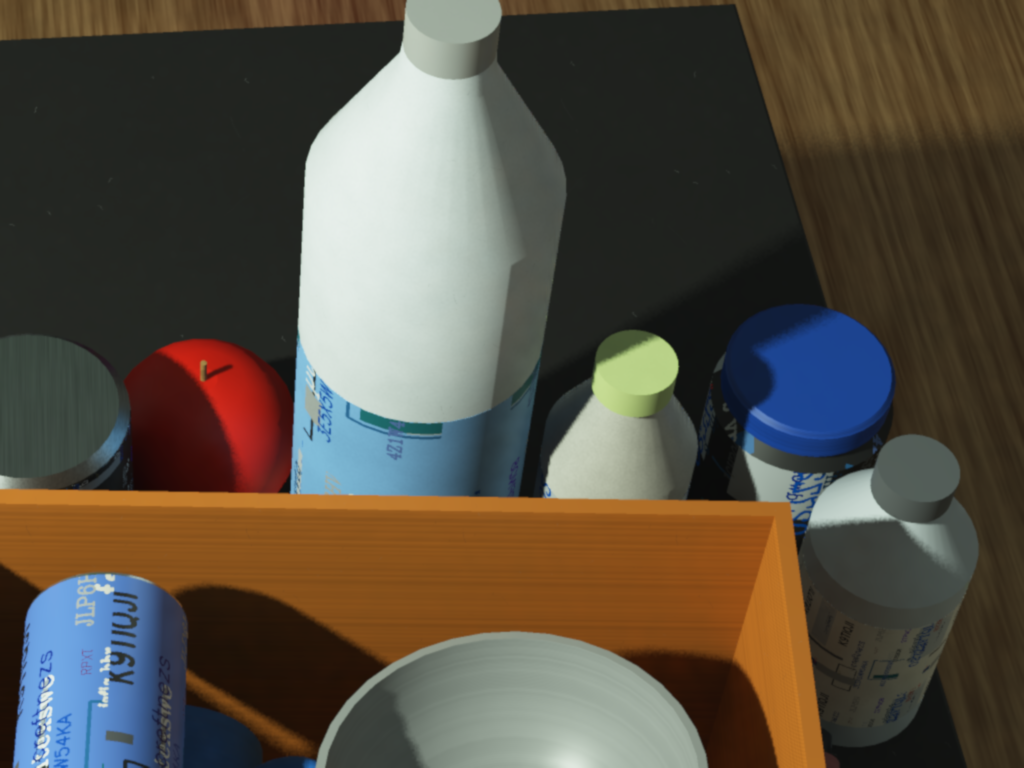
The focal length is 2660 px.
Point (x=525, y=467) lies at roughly 1.113 m from the camera.
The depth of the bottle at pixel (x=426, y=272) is 0.866 m.
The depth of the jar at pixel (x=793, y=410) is 1.003 m.
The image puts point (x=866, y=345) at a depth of 1.027 m.
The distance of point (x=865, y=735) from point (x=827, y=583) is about 0.091 m.
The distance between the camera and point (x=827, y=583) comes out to 0.976 m.
